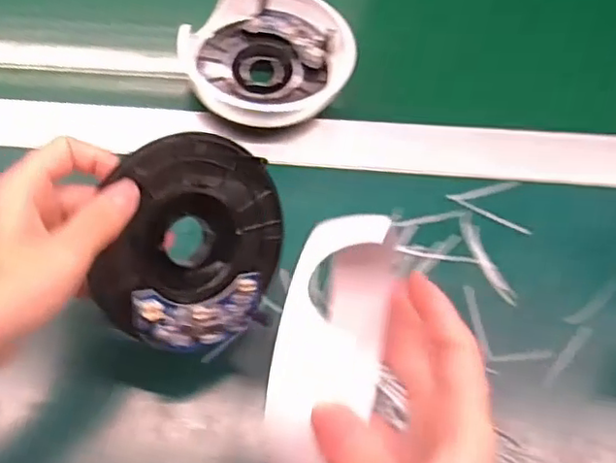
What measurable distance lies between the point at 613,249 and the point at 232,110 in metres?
0.266

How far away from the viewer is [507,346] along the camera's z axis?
15.64 inches

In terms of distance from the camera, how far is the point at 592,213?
45.8cm

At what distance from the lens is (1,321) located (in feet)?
0.706

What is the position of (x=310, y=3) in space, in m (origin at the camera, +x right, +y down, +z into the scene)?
(-0.003, -0.165, 0.456)

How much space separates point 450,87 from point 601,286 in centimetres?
35.7

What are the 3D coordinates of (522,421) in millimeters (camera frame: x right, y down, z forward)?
(117, 110, 385)

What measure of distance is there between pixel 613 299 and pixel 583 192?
3.14 inches

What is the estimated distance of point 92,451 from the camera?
0.383 metres

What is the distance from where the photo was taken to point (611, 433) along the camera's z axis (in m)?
0.394

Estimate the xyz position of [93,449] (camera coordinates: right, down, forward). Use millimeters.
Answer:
(-143, 145, 384)

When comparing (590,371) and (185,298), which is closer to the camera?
(185,298)

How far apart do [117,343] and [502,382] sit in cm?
24.0

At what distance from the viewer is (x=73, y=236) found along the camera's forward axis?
237 mm

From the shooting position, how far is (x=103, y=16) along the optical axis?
3.354 feet

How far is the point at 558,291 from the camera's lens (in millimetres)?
421

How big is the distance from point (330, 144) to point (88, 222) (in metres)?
0.251

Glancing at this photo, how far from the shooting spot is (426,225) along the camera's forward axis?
426 mm

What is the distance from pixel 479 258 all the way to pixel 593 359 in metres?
0.084

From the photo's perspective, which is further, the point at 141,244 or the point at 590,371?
the point at 590,371
